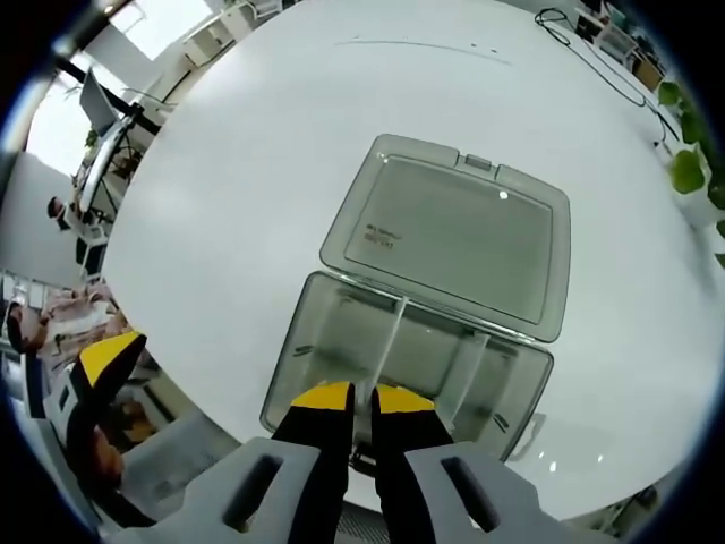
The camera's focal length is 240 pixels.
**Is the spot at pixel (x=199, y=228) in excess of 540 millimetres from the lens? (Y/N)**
N

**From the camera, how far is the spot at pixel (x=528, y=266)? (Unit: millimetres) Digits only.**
130

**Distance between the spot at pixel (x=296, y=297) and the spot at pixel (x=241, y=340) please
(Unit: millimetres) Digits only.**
70

